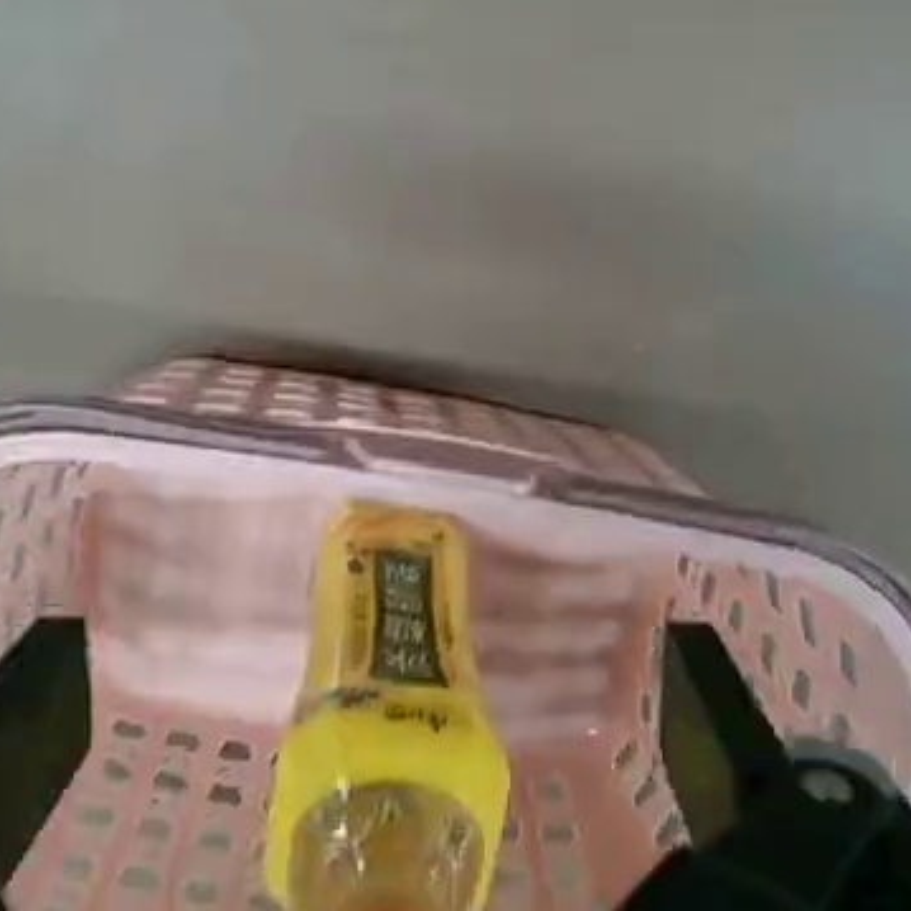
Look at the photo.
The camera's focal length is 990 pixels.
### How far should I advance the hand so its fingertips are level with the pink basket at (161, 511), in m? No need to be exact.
0.24

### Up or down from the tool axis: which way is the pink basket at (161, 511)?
down

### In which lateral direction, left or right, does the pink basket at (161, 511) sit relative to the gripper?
left

